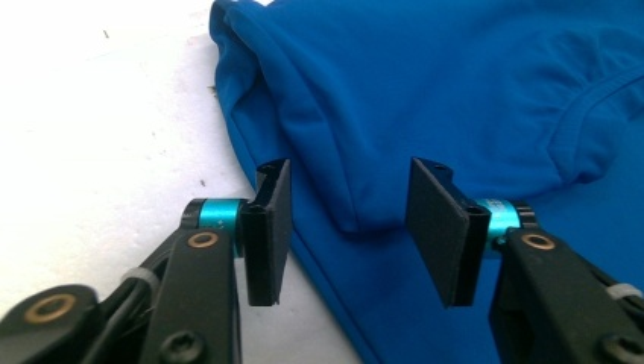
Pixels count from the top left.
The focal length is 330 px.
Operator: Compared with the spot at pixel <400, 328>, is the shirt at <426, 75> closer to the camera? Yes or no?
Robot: No.
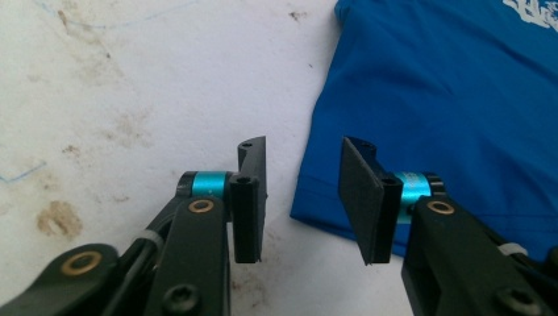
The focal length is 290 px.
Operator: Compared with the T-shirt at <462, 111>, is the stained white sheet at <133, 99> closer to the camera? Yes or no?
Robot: Yes.
